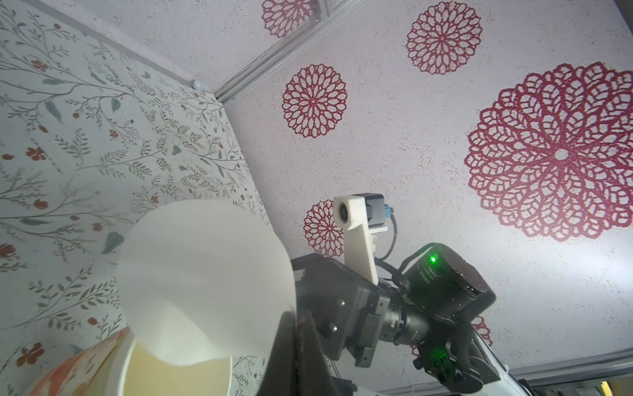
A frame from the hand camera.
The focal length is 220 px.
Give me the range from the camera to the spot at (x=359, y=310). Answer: 187 mm.
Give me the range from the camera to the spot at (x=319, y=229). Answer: 722 mm.
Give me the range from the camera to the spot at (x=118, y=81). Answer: 396 mm.
